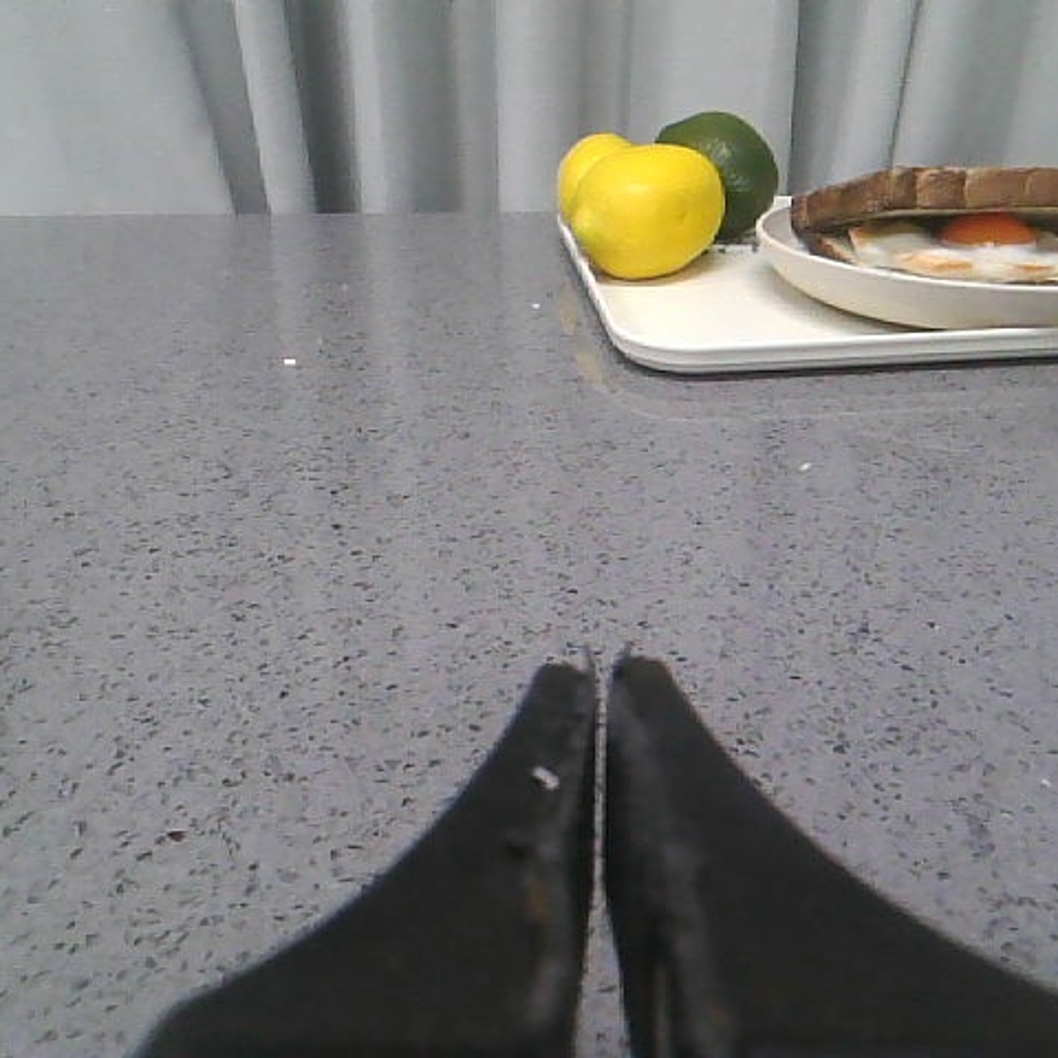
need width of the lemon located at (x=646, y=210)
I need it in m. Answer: roughly 0.077 metres
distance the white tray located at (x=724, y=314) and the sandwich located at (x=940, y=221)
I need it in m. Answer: roughly 0.111 metres
